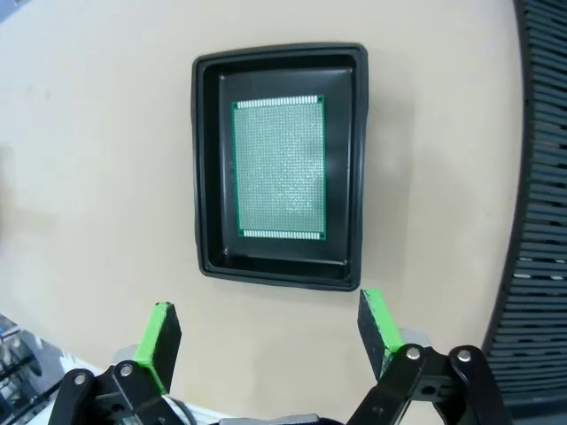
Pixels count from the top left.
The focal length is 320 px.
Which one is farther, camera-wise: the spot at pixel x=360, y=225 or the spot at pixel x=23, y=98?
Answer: The spot at pixel x=23, y=98
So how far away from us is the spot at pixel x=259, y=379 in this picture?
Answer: 323 mm
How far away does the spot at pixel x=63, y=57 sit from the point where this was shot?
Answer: 303 mm
